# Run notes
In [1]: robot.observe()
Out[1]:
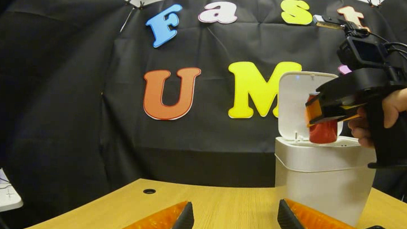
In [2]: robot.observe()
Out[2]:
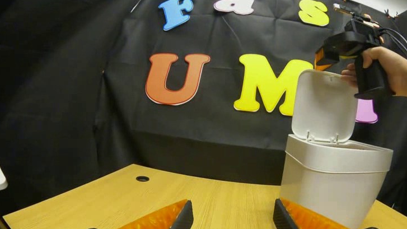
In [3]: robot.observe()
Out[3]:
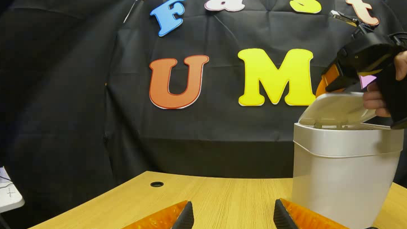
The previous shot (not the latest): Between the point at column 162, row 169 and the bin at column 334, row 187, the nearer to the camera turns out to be the bin at column 334, row 187.
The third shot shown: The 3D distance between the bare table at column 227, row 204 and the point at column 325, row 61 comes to 79.7 centimeters.
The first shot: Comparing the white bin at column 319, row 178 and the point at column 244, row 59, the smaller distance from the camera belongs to the white bin at column 319, row 178.
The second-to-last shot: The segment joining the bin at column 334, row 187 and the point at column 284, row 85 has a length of 61.4 centimeters.
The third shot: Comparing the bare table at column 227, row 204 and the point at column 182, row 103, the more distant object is the point at column 182, row 103.
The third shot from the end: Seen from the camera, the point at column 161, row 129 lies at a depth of 80.6 centimeters.
